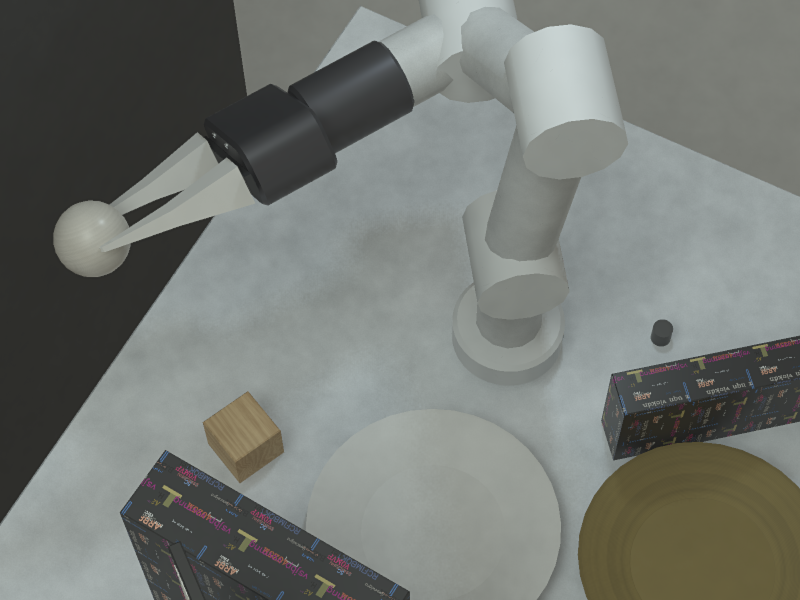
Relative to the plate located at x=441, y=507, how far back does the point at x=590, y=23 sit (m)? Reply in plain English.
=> 1.1 metres.
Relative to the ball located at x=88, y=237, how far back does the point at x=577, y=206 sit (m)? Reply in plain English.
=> 0.3 metres.
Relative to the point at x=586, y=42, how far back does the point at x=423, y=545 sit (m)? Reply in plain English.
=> 0.2 metres.
